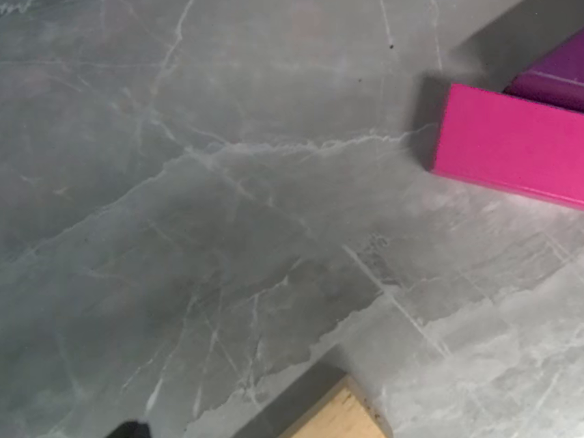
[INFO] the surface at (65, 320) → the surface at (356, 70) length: 5.3 inches
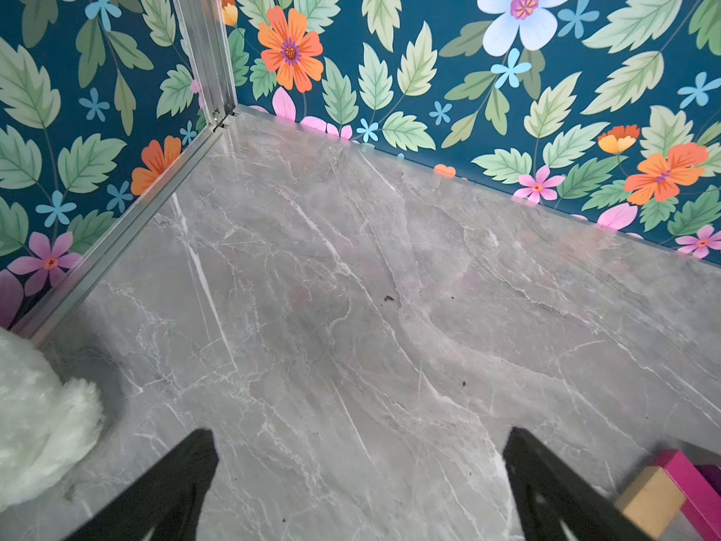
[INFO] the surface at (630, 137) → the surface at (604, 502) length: 17.2 inches
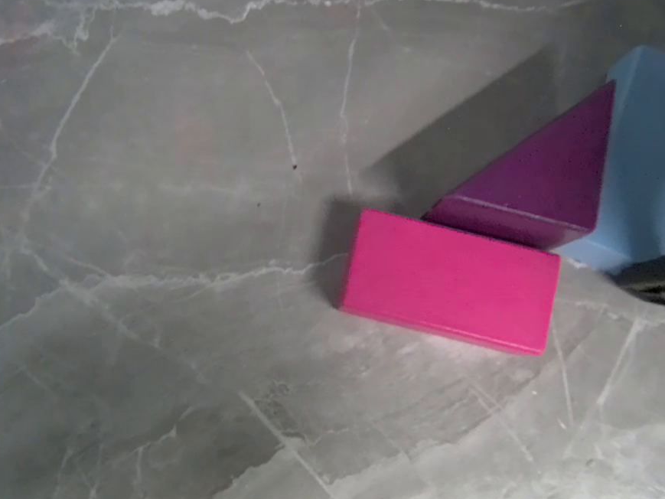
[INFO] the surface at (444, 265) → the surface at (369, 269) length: 0.9 inches
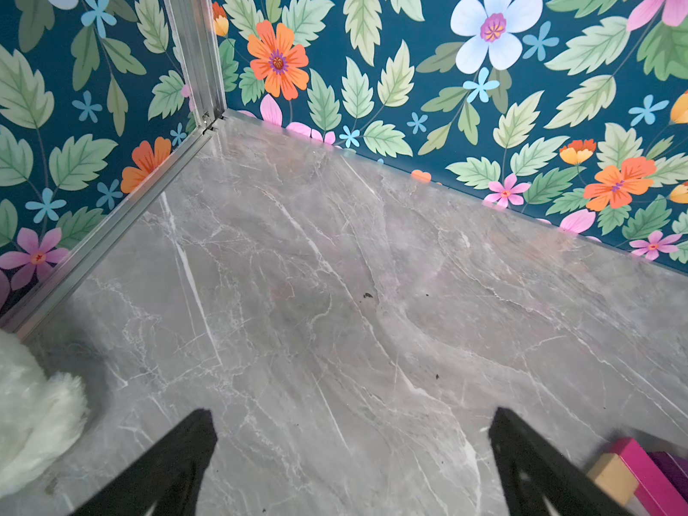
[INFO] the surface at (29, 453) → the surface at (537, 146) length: 21.7 inches
